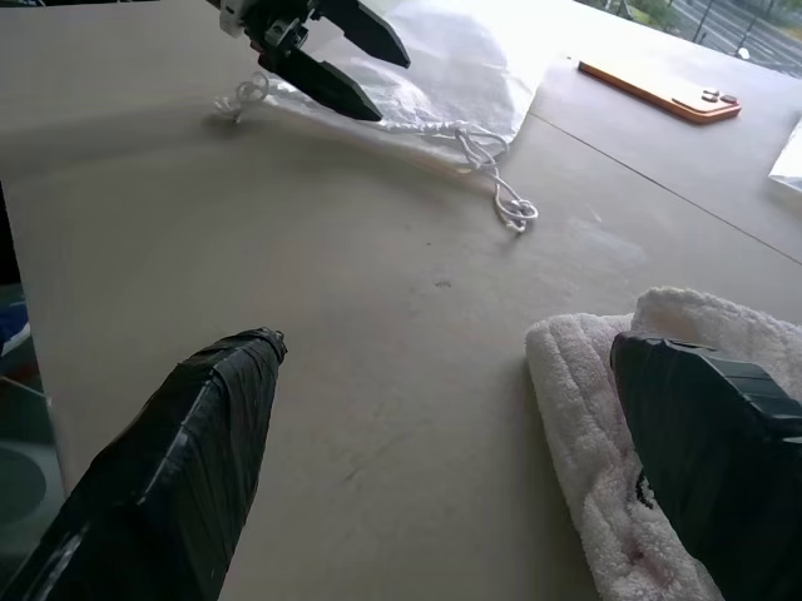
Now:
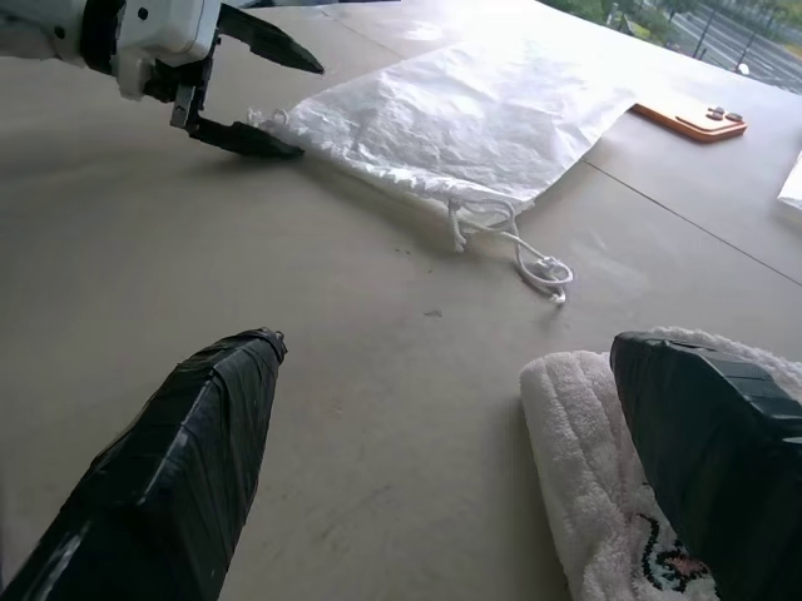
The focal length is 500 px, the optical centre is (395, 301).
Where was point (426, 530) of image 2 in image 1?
[440, 471]
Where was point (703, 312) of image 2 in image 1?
[695, 281]
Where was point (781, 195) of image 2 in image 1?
[772, 173]
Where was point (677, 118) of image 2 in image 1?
[673, 100]
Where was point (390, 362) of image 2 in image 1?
[403, 326]
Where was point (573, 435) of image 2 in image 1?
[574, 385]
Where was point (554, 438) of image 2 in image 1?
[557, 389]
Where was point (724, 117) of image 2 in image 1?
[719, 99]
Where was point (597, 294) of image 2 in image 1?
[595, 265]
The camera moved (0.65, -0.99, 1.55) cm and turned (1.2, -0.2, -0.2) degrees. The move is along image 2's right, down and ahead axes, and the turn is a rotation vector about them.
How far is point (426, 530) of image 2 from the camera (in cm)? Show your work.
Match in image 1: (440, 471)
Lens distortion: small
Corrected for the turn = (440, 471) rotated by (-1.2, 0.2, 0.2) degrees = (441, 483)
Disparity in y = 483 - 530 = -47 px
Pixels from centre = 483 - 301 = 182 px
Depth = (focal length * move down - pixels from centre * move ahead) / disparity = (500 * (-0.99) - 182 * 1.55) / (-47) = (-495 - 282.1) / (-47) = -777.1 / (-47) = 16.5 cm
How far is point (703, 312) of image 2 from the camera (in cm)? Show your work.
Match in image 1: (695, 281)
Lens distortion: small
Corrected for the turn = (695, 281) rotated by (-1.2, 0.2, 0.2) degrees = (697, 293)
Disparity in y = 293 - 312 = -19 px
Pixels from centre = 293 - 301 = -8 px
Depth = (focal length * move down - pixels from centre * move ahead) / disparity = (500 * (-0.99) - (-8) * 1.55) / (-19) = (-495 - (-12.4)) / (-19) = -482.6 / (-19) = 25.4 cm
